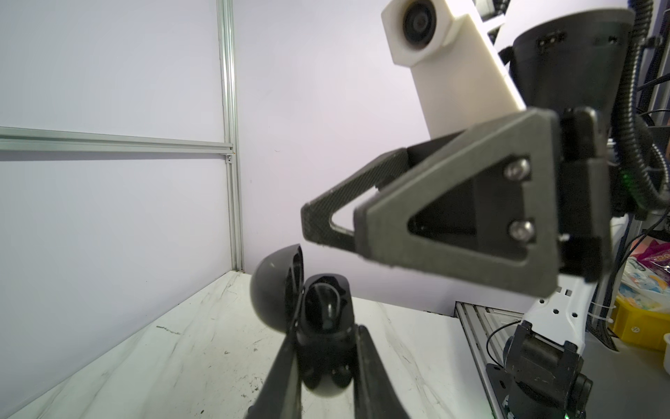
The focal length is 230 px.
In the real scene, the point at [251, 229] and the point at [77, 348] are separated by 472 mm, point to point.
Taking depth into account, the point at [211, 201] and the point at [76, 216] are 323 mm apart.
Taking depth into account, the point at [261, 365] and the point at [179, 23] are 756 mm apart.
Of the point at [251, 229] and the point at [425, 40], the one nearer the lens is the point at [425, 40].
The range from the camera to the point at [76, 216] is 427 mm.
Relative to the camera, the point at [77, 348] sits at a depth of 445 mm.
The point at [179, 23] sits 577 mm from the camera.
